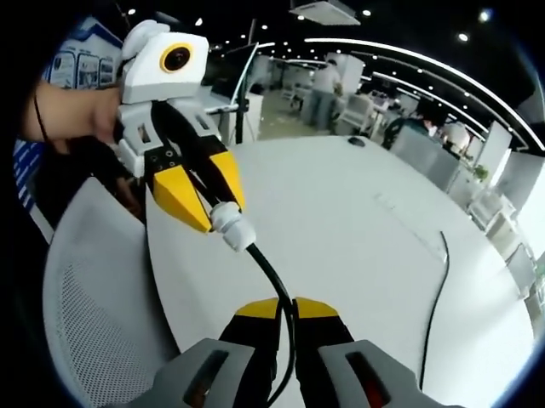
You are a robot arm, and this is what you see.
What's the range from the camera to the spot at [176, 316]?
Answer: 0.195 metres
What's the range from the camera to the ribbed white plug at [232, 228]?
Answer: 0.103 metres
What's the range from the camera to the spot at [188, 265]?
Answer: 0.261 metres
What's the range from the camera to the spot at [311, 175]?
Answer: 0.523 metres
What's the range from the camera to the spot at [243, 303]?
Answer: 0.234 metres
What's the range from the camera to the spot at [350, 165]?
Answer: 0.633 metres
